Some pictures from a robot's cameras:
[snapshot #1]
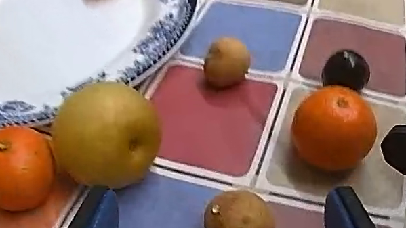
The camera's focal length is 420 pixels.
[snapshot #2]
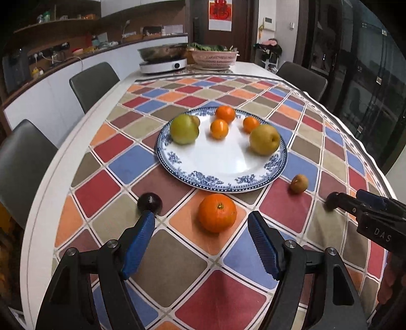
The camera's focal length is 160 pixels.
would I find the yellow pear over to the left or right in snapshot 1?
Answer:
left
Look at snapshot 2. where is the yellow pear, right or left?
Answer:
right
